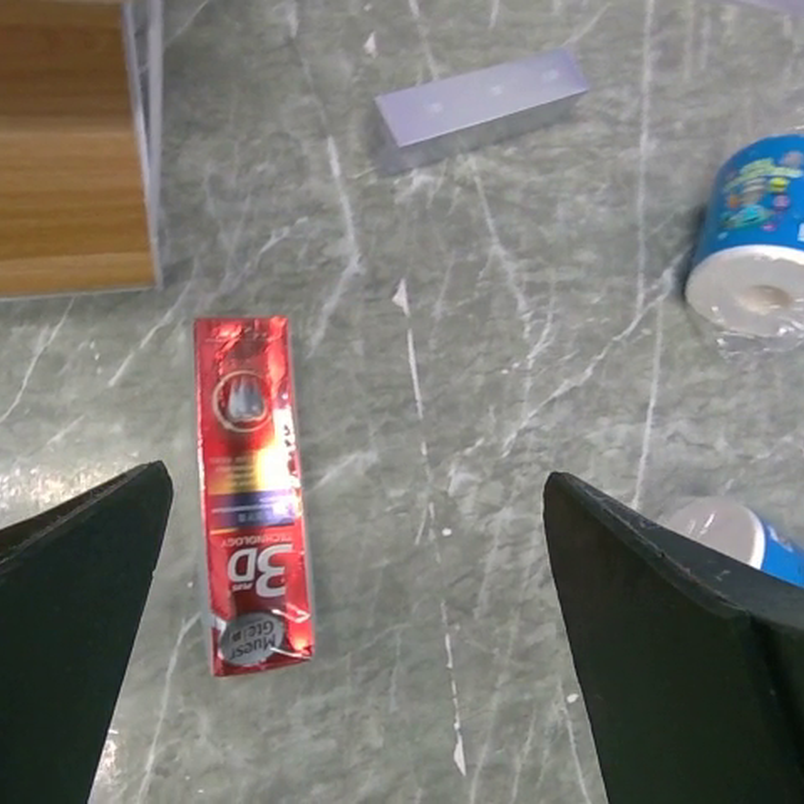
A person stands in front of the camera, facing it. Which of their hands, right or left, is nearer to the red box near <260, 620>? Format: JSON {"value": "right"}
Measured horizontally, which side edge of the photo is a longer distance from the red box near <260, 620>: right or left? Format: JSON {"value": "right"}
